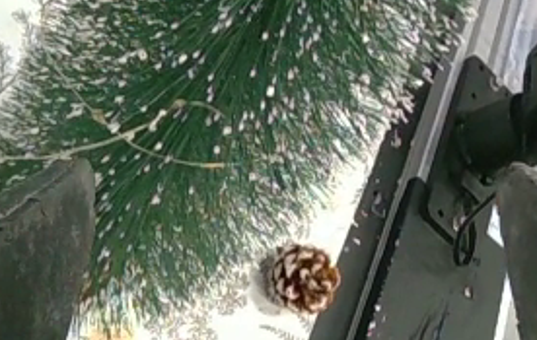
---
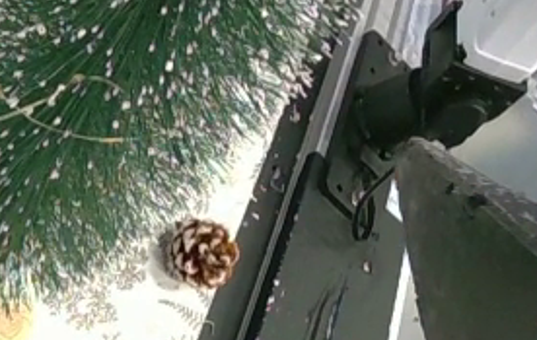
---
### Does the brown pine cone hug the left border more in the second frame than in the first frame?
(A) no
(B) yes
B

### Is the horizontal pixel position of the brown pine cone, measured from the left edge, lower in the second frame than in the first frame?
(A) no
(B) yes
B

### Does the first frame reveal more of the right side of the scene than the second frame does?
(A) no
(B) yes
A

